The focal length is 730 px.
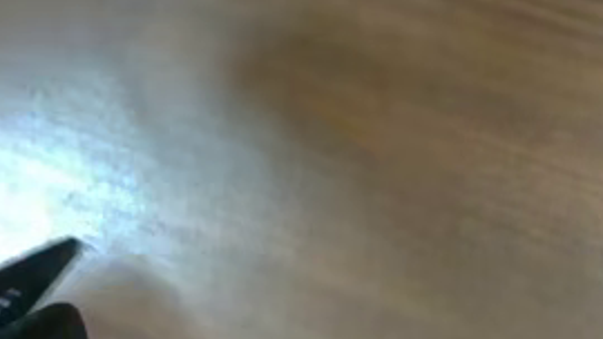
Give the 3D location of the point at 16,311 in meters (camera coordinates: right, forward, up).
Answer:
(-0.115, 0.341, -0.058)

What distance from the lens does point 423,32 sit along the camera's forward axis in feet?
1.241

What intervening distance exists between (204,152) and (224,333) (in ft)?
0.364

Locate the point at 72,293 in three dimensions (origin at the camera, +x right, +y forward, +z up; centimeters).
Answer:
(-14.3, 51.8, -7.8)

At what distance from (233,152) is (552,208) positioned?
0.188 metres

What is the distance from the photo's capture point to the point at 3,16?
50.2 cm

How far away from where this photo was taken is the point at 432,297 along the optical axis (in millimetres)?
405

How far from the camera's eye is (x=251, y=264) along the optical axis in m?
0.453

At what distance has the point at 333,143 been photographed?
16.30 inches

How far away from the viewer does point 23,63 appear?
501 mm

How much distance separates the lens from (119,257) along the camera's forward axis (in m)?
0.496

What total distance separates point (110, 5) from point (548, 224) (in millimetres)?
291

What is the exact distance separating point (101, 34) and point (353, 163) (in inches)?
7.11

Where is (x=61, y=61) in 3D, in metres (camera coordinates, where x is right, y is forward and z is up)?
(-0.147, 0.488, 0.070)

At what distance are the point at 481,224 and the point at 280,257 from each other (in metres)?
0.124

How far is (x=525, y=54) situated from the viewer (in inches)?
14.00

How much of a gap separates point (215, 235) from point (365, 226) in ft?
0.319

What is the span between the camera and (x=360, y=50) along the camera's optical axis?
1.300 ft
